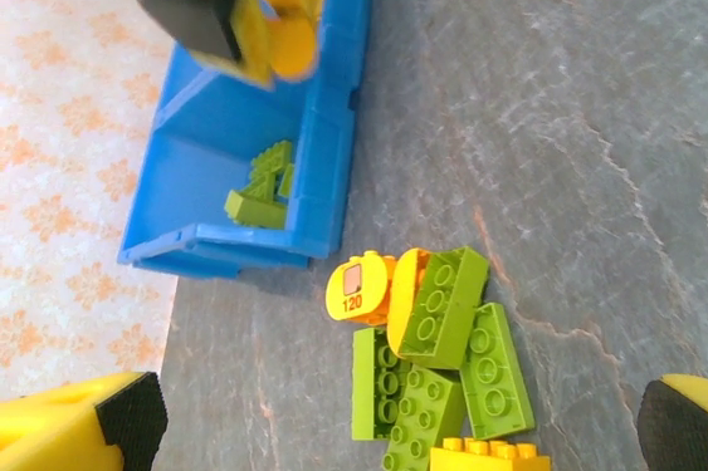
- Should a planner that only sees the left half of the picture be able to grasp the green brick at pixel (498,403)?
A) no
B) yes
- A
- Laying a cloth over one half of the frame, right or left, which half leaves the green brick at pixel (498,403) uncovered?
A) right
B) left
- B
